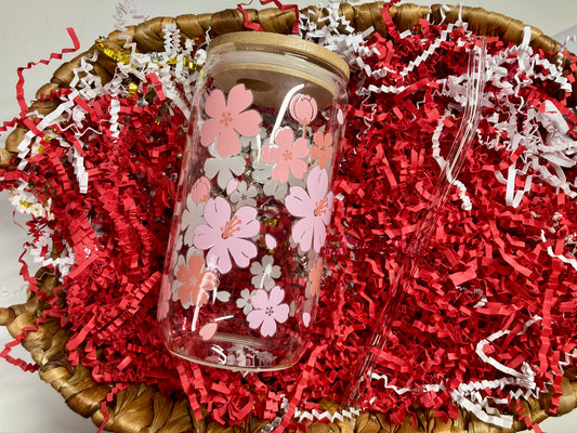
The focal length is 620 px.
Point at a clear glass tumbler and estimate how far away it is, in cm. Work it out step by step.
Location: (252, 204)
Edges: (226, 366), (282, 35)
Span in pixels = √((282 − 226)² + (366 − 35)²) = 336 px
Actual span ≈ 15.1 cm
Depth = focal length × actual span / span in pixels = 620 × 15.1 / 336 = 27.9 cm
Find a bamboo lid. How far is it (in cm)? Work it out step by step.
Location: (277, 68)
Edges: (209, 54), (348, 78)
Span in pixels = √((348 − 209)² + (78 − 54)²) = 141 px
Actual span ≈ 6.2 cm
Depth = focal length × actual span / span in pixels = 620 × 6.2 / 141 = 27.3 cm
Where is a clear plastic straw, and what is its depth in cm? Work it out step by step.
Location: (422, 227)
Edges: (354, 406), (484, 39)
Span in pixels = √((484 − 354)² + (406 − 39)²) = 389 px
Actual span ≈ 19.4 cm
Depth = focal length × actual span / span in pixels = 620 × 19.4 / 389 = 30.9 cm
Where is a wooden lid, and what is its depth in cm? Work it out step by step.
Location: (279, 48)
Edges: (210, 41), (345, 62)
Span in pixels = √((345 − 210)² + (62 − 41)²) = 137 px
Actual span ≈ 6.0 cm
Depth = focal length × actual span / span in pixels = 620 × 6.0 / 137 = 27.2 cm
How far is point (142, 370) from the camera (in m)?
0.318
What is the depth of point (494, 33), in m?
0.316
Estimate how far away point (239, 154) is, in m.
0.275
